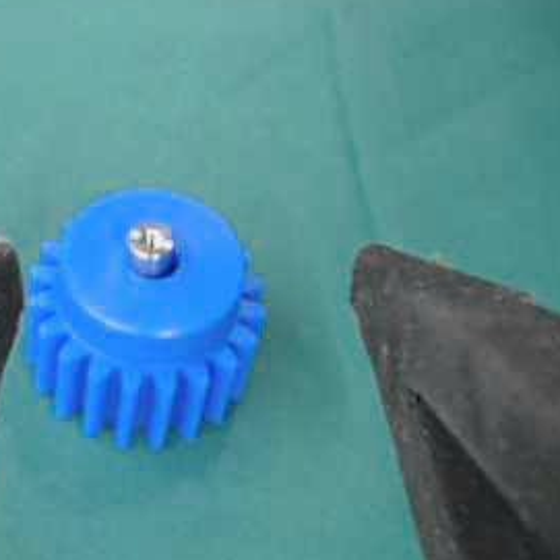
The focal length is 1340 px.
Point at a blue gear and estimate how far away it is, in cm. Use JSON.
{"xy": [133, 352], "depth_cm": 34.2}
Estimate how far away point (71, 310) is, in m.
0.35
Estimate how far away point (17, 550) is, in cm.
34.4
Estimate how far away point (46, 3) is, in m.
0.48
